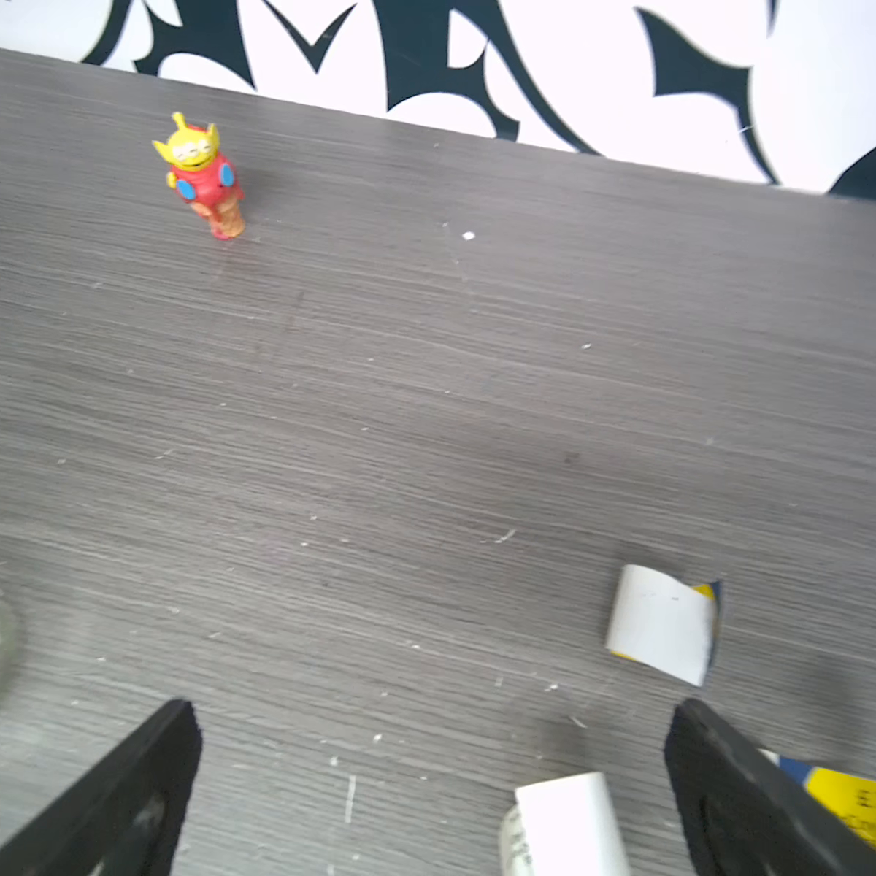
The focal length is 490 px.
Depth-wise, along the approach, the yellow label at (855, 798) lies in front of the fingers by 6.4 centimeters.
For pointing at the yellow label at (855, 798), the required shift in the wrist image is down.
Relative to the end effector, the yellow label at (855, 798) falls on the right.
